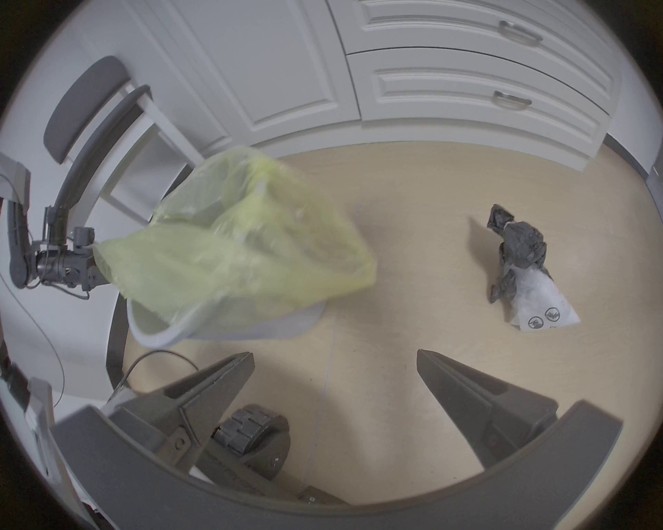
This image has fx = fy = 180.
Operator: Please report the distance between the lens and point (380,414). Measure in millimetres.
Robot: 220 millimetres
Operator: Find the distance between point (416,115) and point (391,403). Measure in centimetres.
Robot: 62.5 centimetres
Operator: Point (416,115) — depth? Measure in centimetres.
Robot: 35.2 centimetres
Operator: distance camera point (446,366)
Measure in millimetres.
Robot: 66 millimetres
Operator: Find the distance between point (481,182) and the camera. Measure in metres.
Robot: 0.324 metres
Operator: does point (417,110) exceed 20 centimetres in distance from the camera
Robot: Yep
